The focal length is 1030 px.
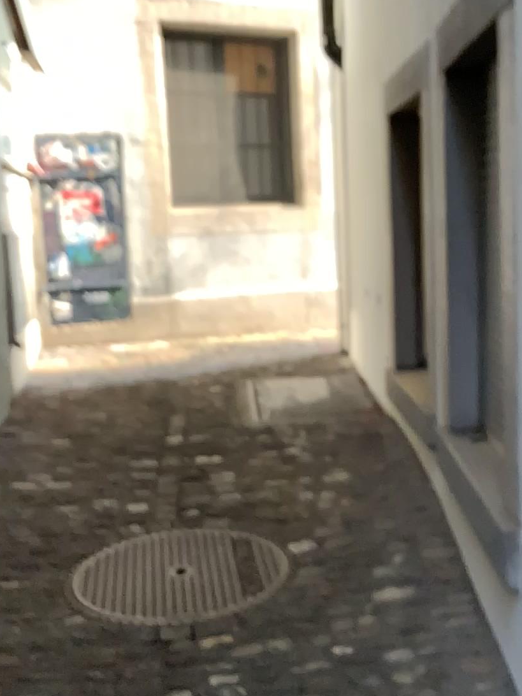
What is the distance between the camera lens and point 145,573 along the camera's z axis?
10.7 ft

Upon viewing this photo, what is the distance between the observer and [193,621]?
2.92m

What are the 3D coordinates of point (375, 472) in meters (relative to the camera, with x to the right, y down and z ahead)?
(0.45, 0.50, 4.07)

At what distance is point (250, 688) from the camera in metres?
2.52

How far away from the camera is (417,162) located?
3988 millimetres

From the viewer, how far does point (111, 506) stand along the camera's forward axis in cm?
388

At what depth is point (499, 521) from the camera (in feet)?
7.93

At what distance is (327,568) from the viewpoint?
3.19m

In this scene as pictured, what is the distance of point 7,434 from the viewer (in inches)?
188

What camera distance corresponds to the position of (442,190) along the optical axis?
3397 mm

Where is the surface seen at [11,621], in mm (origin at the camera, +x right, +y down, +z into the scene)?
(-711, 780, 2961)
